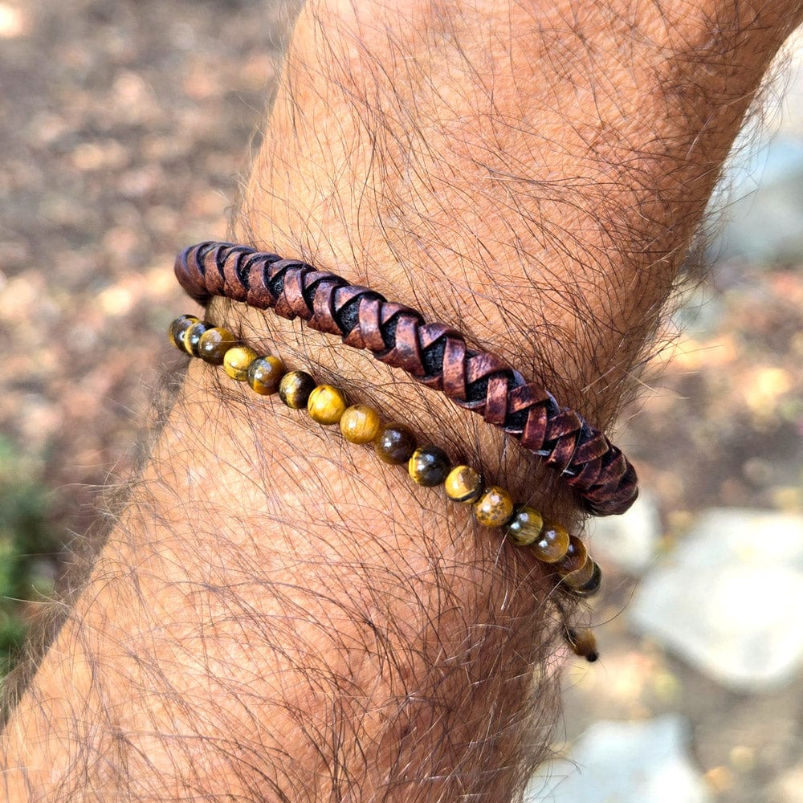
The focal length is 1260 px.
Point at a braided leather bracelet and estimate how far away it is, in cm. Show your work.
Location: (419, 360)
Opposite edges: (197, 245), (634, 476)
Size in the image = sqrt((634 - 197)^2 + (476 - 245)^2) = 494 px
Physical size: about 7.4 cm
Depth = focal length * physical size / size in the image = 1260 * 7.4 / 494 = 18.9 cm
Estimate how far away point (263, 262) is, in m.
0.194
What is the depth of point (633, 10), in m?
0.197
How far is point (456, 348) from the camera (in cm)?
18.6
